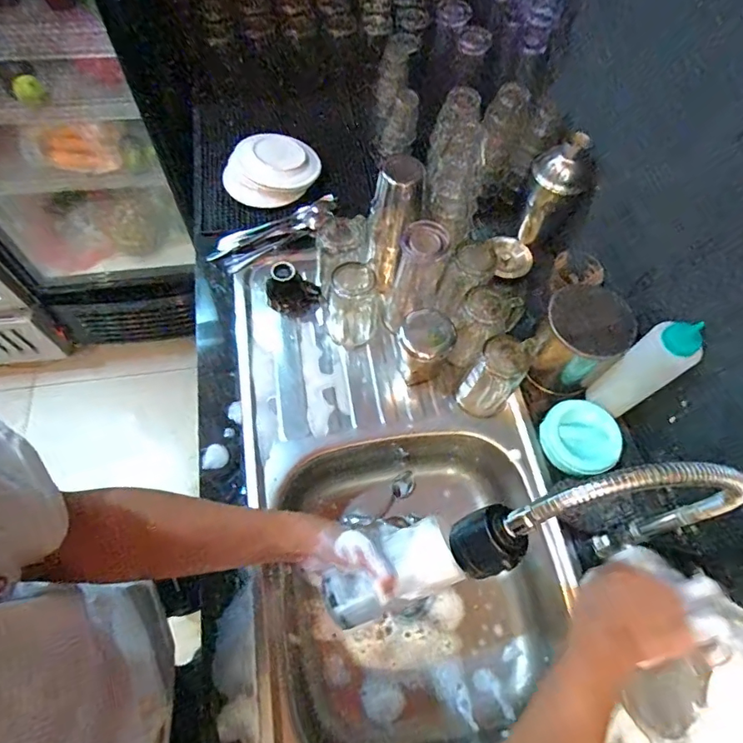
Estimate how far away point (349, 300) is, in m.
0.65
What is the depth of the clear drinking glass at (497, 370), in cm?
65.1
